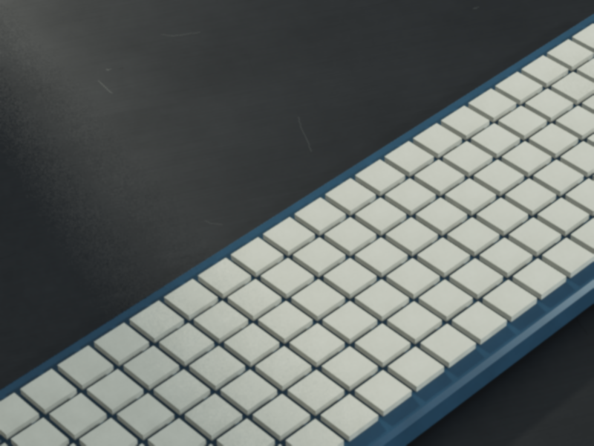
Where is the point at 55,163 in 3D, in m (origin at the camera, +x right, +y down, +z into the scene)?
(-0.115, -0.028, 0.878)

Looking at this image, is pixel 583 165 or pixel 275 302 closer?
pixel 275 302

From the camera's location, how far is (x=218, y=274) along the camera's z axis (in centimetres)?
79.2

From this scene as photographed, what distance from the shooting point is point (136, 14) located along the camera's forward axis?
3.183 feet

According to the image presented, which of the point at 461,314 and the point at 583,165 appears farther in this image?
the point at 583,165

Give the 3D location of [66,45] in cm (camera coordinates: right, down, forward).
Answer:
(-11.8, -9.1, 95.0)

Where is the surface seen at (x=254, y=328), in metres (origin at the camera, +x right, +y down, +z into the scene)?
(-0.018, 0.044, 0.767)

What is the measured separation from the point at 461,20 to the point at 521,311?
0.769ft

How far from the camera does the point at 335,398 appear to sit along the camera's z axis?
738mm

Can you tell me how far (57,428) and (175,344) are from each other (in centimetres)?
6.2

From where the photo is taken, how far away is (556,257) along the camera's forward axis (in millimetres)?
796

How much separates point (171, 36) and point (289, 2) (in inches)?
2.64

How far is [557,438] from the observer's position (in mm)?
741

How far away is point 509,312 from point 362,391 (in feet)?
0.250

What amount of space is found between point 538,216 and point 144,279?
0.578ft

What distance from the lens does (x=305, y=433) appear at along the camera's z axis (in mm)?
723

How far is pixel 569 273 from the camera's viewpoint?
0.789m

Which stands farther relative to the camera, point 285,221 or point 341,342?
point 285,221

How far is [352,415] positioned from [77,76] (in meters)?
0.283

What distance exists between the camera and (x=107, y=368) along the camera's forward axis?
2.466ft

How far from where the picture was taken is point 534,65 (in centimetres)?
90.1
